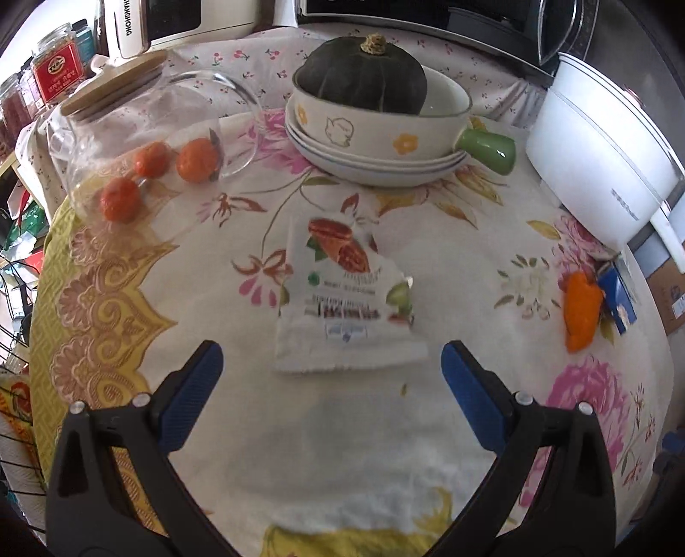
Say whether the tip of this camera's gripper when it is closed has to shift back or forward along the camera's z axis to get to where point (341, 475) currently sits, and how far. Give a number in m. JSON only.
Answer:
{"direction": "back", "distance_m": 0.027}

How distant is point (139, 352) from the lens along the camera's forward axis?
126mm

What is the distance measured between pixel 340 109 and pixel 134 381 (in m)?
0.212

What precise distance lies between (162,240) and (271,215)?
0.088 m

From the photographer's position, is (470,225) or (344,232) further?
(470,225)

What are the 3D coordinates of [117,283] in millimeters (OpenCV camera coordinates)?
(-158, 10, 147)

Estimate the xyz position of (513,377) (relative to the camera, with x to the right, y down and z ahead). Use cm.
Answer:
(11.9, 7.0, 13.0)

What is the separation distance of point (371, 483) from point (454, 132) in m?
0.225

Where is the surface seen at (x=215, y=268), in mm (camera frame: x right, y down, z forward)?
(-75, -1, 160)

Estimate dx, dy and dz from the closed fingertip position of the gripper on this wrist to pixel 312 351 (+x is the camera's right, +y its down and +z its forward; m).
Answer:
(-0.010, 0.009, 0.007)

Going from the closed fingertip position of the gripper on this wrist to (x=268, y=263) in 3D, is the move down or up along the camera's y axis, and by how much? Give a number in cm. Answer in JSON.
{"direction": "up", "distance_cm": 3.9}

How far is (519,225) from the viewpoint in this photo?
19.7 cm

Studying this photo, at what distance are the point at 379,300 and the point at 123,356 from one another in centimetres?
16.6

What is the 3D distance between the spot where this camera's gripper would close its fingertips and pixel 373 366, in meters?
0.030

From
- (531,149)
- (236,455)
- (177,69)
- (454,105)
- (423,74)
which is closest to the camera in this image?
(236,455)

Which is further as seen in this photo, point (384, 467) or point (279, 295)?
point (279, 295)

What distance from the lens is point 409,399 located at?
12.7 centimetres

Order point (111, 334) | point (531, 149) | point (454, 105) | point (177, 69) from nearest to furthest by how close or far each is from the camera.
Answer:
point (111, 334) < point (454, 105) < point (177, 69) < point (531, 149)

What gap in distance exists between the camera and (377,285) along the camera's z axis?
15.3cm

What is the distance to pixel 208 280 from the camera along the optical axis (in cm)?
15.6

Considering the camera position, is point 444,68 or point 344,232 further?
point 444,68

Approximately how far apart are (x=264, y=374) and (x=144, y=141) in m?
0.288

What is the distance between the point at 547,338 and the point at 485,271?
0.244 feet

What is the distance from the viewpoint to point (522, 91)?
0.275 meters

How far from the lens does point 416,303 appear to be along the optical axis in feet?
0.514

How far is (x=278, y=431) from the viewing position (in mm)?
114

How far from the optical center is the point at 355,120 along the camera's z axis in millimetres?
146
